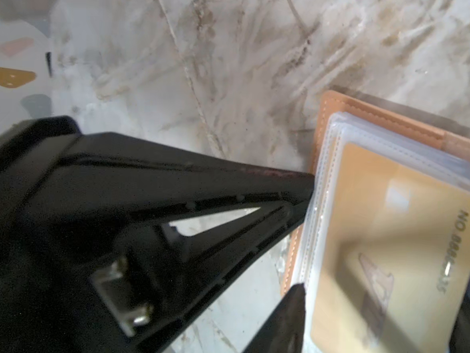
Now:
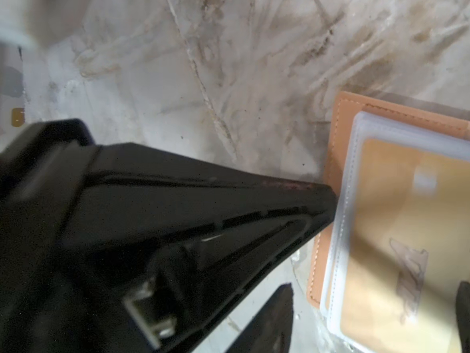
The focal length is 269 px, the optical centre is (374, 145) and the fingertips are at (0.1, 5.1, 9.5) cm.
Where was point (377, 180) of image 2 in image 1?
[353, 190]
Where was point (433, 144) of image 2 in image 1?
[409, 157]
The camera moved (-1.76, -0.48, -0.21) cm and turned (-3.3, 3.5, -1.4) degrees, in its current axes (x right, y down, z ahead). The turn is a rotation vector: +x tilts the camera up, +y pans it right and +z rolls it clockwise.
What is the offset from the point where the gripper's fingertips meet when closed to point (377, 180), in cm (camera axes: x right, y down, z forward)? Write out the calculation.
In image 1: (353, 190)
Lens distortion: small
Corrected for the turn = (353, 190) rotated by (3.3, -3.5, 1.4) degrees = (336, 174)
Parallax in x = 336 - 377 = -41 px
Pixels from centre = 336 - 374 = -38 px
Depth = (focal length * move right - pixels from centre * move ahead) / parallax = (269 * (-1.76) - (-38) * (-0.21)) / (-41) = (-473.44 - 7.98) / (-41) = -481.42 / (-41) = 11.7 cm
Right of the camera = (x - centre x) * depth / focal length = (377 - 374) * 11.7 / 269 = 0.1 cm
Down from the camera = (y - centre y) * depth / focal length = (180 - 145) * 11.7 / 269 = 1.5 cm
Offset = (right, down, depth) - fingertips = (0.1, 1.5, 11.7) - (0.1, 5.1, 9.5) = (0.0, -3.6, 2.2) cm
Between the fingers? no
